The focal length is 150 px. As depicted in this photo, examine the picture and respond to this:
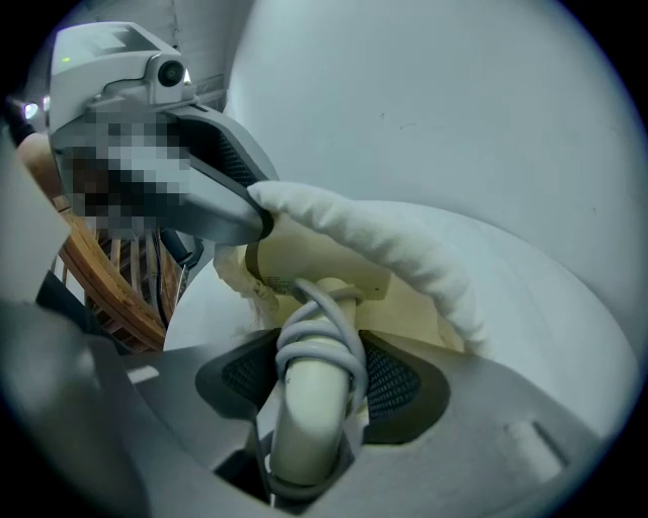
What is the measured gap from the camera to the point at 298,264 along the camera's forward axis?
102mm

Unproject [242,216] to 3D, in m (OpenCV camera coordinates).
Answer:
(-0.034, -0.017, 0.060)

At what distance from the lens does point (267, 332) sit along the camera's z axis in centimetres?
8.8

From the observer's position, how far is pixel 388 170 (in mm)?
384

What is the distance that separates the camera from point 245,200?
62mm

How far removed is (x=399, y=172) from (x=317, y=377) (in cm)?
46.3

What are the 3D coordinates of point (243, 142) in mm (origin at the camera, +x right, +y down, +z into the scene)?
(-48, -70, 74)

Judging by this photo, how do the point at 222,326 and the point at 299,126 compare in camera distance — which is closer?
the point at 222,326

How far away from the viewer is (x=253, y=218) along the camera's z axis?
0.212 ft

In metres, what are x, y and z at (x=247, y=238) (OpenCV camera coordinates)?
(-0.037, -0.009, 0.070)

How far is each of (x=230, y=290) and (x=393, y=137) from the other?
0.497 meters

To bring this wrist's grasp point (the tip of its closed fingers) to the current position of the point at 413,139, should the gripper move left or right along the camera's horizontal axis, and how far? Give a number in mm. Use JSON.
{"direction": "right", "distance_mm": 223}

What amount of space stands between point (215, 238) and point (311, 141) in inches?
29.57

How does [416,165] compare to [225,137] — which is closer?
[225,137]

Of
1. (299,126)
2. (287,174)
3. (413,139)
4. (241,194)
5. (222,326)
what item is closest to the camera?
(241,194)

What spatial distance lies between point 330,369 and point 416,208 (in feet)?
1.174

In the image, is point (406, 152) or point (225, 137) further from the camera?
point (406, 152)

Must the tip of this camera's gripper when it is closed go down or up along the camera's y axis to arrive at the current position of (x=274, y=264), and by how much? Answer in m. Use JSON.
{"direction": "up", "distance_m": 0.047}

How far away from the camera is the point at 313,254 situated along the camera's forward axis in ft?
0.328

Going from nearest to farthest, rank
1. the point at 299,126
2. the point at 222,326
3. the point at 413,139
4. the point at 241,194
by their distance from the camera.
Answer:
the point at 241,194, the point at 222,326, the point at 413,139, the point at 299,126

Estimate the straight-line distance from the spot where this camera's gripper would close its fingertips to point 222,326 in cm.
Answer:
13.4

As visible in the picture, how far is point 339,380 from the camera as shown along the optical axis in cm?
6.2

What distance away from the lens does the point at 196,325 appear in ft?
0.537

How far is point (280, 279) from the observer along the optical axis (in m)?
0.108

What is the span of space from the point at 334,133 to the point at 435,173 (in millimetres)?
391

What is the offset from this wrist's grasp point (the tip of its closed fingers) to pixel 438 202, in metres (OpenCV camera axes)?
(0.287, -0.182, 0.199)
